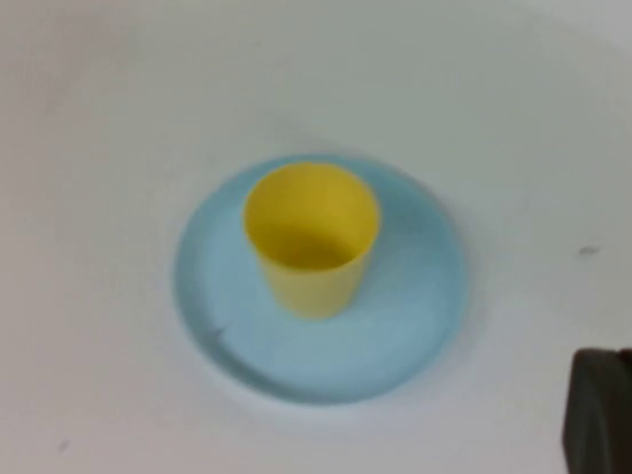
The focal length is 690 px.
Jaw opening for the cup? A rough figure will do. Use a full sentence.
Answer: For the cup, the width is 8cm.
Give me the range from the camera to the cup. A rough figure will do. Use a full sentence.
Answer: Measured from the camera, the cup is 44cm away.
